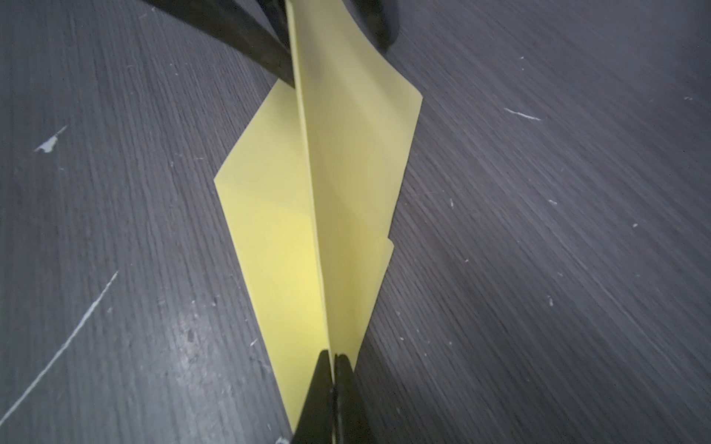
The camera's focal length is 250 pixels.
quick q: pixel <481, 229> under 27 centimetres from the cam? yes
Which is farther from the spot the photo was taken from, pixel <543, 164> or pixel <473, 429>? pixel <543, 164>
Guess how far pixel <199, 280> is from the lens. [cm] around 11.6 centimetres
How far back from the lens is pixel <74, 186> in cm? around 13.4 centimetres
Find the depth of pixel <391, 129>. [cm] around 14.9 centimetres
What's the depth to pixel <473, 270> in cm? around 12.1 centimetres
what is distance between pixel <199, 280> and pixel <391, 129>
[cm] around 12.8 centimetres
